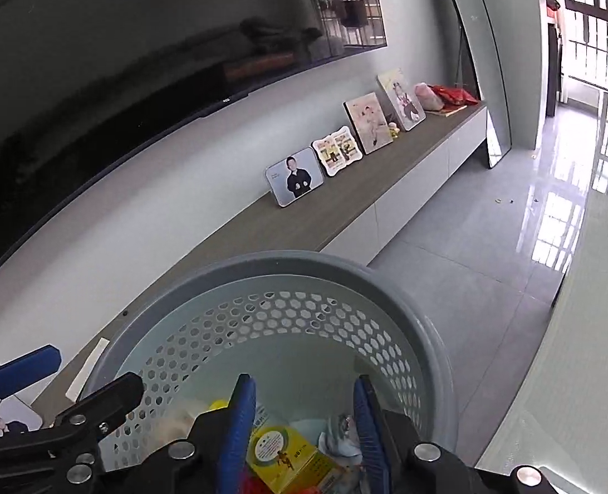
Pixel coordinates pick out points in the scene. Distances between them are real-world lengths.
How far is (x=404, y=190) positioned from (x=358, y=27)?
57.0 centimetres

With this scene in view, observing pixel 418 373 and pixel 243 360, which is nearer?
pixel 418 373

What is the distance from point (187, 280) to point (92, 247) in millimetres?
566

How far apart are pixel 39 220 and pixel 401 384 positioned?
0.663m

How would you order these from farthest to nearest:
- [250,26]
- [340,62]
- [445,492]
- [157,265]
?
[340,62], [157,265], [250,26], [445,492]

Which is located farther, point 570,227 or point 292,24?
point 570,227

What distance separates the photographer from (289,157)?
922 millimetres

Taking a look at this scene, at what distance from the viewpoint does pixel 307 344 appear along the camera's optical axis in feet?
1.036

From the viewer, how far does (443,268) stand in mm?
1168

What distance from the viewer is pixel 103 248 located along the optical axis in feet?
2.319

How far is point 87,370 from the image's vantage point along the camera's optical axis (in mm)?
644

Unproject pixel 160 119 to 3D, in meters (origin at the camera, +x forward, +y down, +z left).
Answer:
(0.647, -0.280, 0.296)

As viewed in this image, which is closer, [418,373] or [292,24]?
[418,373]

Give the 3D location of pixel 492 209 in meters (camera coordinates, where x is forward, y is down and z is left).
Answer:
(1.388, -0.200, -0.846)

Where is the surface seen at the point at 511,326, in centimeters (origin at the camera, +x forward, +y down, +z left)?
(92.6, 22.5, -66.1)

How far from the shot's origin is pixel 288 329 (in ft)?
1.027

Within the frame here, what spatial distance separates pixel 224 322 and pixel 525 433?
0.258 m

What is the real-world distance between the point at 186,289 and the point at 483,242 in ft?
4.130

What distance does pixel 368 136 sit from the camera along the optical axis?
1.096m

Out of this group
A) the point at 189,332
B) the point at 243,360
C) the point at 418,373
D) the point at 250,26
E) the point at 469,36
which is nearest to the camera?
the point at 418,373

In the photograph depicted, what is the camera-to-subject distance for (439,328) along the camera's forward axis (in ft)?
3.211

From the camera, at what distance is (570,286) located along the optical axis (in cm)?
16.3

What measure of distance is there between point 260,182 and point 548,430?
0.958 m
